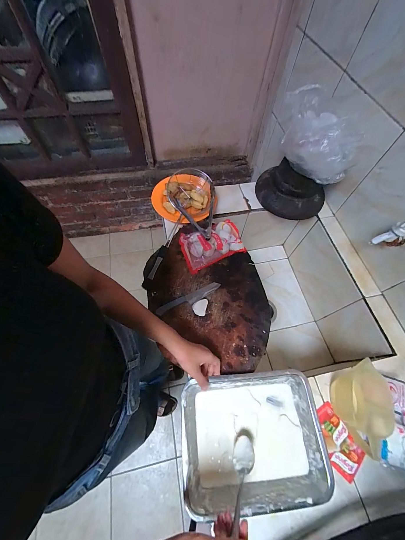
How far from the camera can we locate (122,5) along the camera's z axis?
2.158 ft

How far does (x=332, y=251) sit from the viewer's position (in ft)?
2.360

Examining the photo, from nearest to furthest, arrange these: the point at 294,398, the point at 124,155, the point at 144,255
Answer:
the point at 294,398 → the point at 124,155 → the point at 144,255

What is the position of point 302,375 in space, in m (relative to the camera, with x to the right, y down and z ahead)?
(0.224, 0.235, 0.494)

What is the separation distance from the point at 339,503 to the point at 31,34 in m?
1.556

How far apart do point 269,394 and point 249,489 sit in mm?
169

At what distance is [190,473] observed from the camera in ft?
1.357

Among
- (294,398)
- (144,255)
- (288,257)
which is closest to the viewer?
(294,398)

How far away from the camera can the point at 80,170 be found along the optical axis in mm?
1148

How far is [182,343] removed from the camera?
43.9 cm

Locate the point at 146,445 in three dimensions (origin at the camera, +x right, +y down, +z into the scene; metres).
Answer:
(-0.267, 0.831, 1.073)

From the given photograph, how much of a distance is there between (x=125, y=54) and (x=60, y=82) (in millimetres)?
302

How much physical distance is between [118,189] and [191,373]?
114.2cm

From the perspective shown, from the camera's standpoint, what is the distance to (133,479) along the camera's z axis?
1025 mm

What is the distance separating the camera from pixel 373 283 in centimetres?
64.6

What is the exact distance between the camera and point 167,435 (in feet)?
3.586

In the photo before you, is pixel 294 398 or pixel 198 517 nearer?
pixel 198 517

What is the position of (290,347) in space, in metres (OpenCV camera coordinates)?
(0.332, 0.290, 0.824)

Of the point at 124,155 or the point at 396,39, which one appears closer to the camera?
the point at 396,39

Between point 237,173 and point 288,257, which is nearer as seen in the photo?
point 288,257

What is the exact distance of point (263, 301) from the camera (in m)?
0.589

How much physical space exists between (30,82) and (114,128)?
0.315 metres

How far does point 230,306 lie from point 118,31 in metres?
0.976
